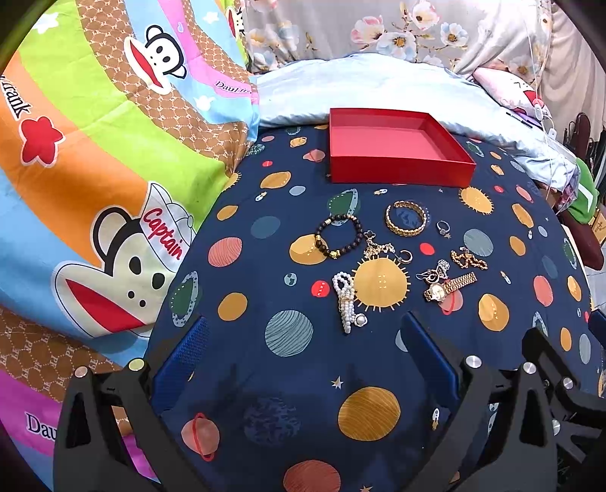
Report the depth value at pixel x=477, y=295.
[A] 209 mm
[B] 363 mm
A
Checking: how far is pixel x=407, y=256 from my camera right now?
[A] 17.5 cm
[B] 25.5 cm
B
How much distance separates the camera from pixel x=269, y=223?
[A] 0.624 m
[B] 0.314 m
B
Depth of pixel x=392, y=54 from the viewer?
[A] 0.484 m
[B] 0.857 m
B
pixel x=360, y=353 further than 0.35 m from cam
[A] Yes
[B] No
B
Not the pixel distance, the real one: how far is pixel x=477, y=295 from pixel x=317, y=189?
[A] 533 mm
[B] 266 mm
B
